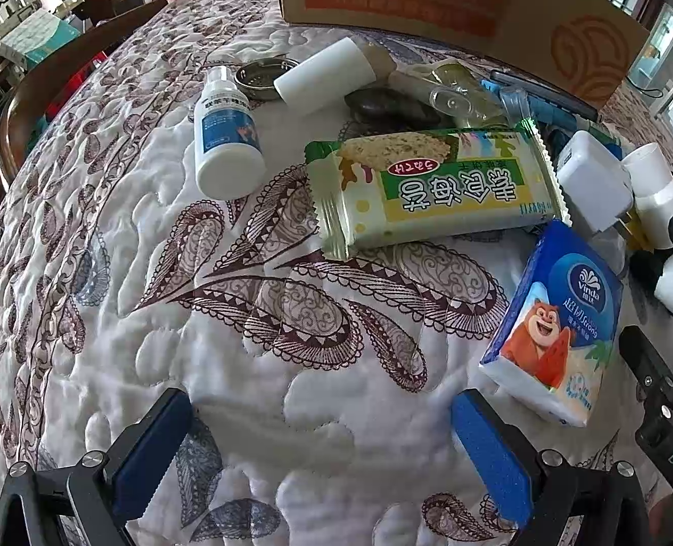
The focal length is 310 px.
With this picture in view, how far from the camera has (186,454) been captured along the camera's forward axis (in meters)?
0.094

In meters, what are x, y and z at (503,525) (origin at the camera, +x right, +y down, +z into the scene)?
(0.075, 0.105, 0.086)

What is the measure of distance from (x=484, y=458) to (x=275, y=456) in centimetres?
7.2

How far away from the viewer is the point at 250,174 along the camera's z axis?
0.125 metres

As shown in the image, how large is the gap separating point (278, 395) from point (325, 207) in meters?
0.076

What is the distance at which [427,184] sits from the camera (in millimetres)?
120

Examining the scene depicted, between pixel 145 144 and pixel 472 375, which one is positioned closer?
pixel 472 375

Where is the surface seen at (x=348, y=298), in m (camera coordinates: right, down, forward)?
(0.005, 0.010, 0.121)

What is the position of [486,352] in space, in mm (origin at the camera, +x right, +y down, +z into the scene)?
(60, 31, 112)

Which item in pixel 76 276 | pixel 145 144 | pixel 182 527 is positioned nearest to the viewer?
pixel 182 527

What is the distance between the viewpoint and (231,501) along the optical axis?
0.290ft

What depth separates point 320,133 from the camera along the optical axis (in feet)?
0.508

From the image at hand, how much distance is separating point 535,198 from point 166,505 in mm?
202

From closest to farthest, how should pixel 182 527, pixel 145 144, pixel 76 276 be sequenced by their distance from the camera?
1. pixel 182 527
2. pixel 76 276
3. pixel 145 144

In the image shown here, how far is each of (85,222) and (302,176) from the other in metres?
0.125

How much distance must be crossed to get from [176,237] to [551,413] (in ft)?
0.588

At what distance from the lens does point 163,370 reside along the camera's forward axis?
0.106 metres

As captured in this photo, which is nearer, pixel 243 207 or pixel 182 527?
pixel 182 527

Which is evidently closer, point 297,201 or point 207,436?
point 207,436

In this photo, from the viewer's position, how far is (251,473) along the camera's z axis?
0.094 m

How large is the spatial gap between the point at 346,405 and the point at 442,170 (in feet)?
0.329

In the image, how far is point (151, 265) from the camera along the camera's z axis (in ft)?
0.404

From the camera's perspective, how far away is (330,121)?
0.159 metres
